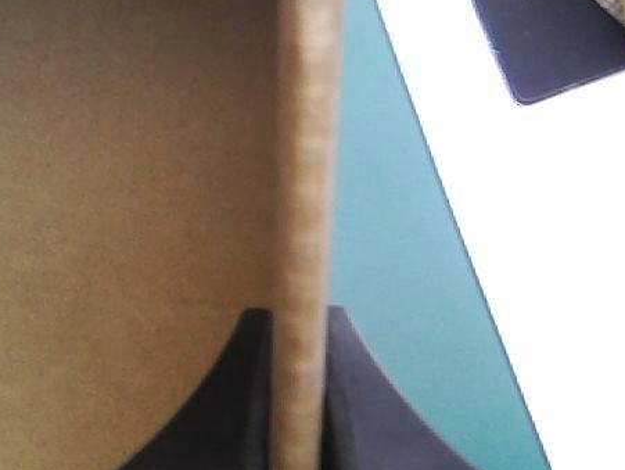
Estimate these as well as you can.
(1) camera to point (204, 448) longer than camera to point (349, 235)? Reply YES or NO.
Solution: NO
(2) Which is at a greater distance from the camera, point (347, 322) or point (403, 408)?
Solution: point (347, 322)
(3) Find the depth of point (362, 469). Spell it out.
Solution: seven centimetres
